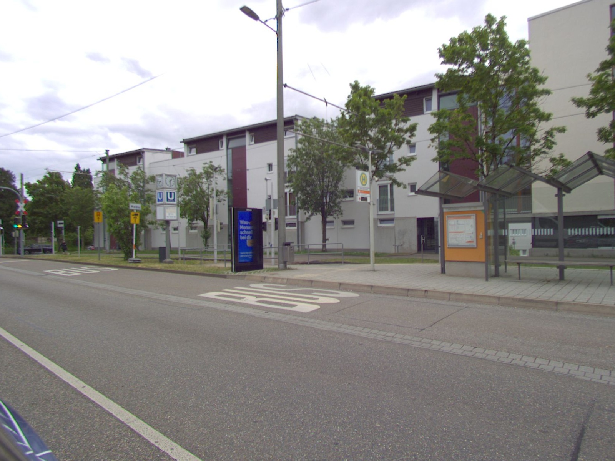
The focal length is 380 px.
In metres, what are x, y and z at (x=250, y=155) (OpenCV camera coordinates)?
(-5.10, -6.51, 34.34)

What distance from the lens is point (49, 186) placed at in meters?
50.1

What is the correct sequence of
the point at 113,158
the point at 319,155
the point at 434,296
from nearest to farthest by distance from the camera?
the point at 434,296
the point at 319,155
the point at 113,158

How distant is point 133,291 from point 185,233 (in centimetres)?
2776

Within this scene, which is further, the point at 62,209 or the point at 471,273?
the point at 62,209

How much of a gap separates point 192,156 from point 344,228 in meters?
18.1

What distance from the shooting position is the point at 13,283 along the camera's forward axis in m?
15.2

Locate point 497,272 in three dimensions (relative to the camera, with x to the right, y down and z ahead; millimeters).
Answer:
(5049, 1083, 10062)

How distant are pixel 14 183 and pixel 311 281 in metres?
67.2

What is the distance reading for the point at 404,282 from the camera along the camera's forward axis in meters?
10.0

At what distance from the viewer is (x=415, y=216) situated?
26256 millimetres

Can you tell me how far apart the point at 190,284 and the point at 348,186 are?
744 inches

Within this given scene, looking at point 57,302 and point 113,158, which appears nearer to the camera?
point 57,302

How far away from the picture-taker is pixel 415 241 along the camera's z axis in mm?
26202

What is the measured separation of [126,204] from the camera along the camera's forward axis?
2182cm

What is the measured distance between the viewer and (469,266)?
34.0ft

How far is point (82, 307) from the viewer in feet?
29.3

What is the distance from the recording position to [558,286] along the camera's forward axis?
27.9 ft

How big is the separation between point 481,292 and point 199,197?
2916 cm

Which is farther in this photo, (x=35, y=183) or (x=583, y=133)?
(x=35, y=183)

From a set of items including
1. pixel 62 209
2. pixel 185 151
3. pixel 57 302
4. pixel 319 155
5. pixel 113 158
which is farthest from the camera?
pixel 62 209

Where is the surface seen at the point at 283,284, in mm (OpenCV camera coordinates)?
(-705, 1579, 11546)

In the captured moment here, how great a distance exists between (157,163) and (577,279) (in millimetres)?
42701
